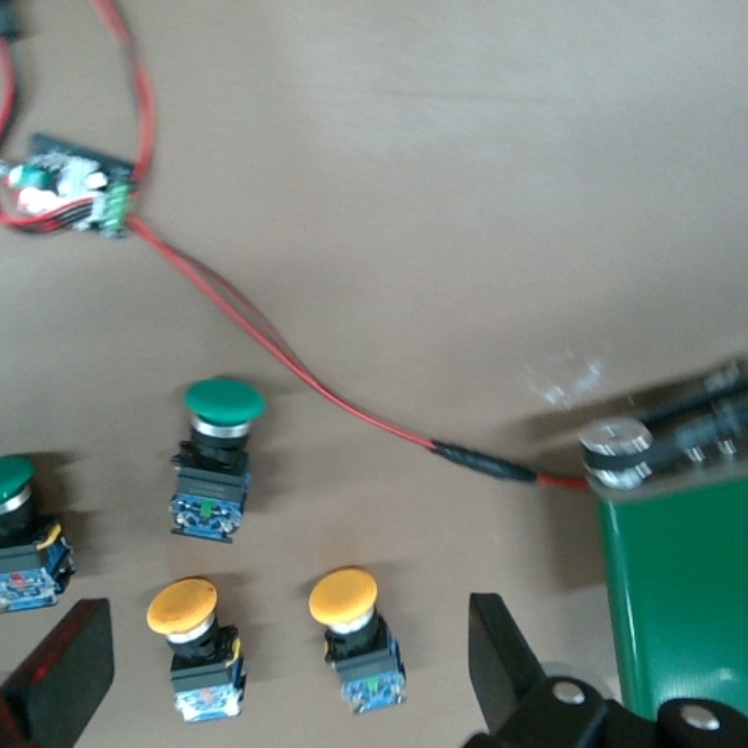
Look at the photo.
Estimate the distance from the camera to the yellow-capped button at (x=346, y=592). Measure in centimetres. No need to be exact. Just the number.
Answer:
33
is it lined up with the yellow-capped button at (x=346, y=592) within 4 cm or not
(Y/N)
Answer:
N
